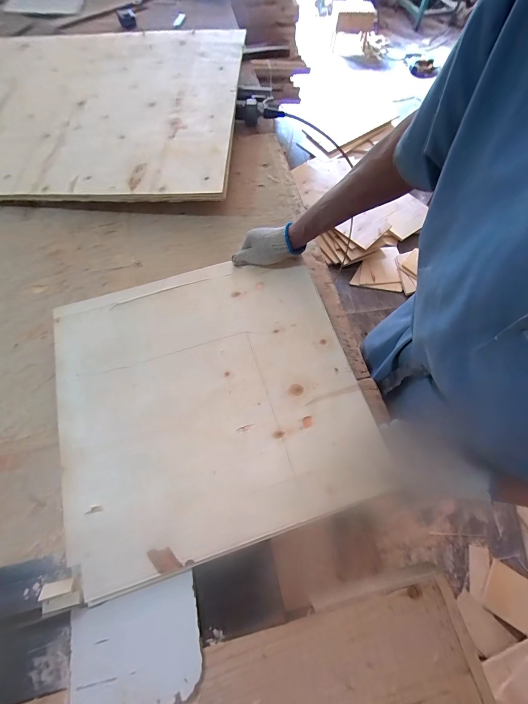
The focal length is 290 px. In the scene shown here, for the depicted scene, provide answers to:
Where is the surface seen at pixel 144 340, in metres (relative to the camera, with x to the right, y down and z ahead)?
(-0.219, -0.020, 0.544)

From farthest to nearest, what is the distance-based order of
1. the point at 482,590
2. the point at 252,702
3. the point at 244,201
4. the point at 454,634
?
1. the point at 482,590
2. the point at 244,201
3. the point at 454,634
4. the point at 252,702

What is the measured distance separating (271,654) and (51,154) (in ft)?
3.662

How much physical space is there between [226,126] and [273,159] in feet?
0.469

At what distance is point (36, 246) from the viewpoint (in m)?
0.682

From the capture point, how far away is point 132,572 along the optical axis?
39.6 cm

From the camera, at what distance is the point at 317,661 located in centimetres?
36.2

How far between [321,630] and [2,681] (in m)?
0.416

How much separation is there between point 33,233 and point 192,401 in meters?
0.584

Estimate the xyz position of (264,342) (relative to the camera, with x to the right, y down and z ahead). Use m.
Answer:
(0.003, -0.017, 0.530)

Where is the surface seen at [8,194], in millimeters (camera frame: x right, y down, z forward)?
(-604, -373, 723)

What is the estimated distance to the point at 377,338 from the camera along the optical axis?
0.548m

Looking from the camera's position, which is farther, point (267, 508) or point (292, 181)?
point (292, 181)

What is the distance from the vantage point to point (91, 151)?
71.3 centimetres

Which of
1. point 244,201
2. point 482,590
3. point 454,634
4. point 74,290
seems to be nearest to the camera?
point 454,634

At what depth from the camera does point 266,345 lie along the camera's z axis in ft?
1.730

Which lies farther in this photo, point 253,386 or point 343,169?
point 343,169

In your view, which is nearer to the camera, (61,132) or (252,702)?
(252,702)

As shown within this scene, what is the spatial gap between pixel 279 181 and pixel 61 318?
0.614 m

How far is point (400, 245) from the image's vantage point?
174.0cm

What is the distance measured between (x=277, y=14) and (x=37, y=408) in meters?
2.270

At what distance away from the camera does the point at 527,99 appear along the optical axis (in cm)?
18.5

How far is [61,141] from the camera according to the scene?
2.468ft
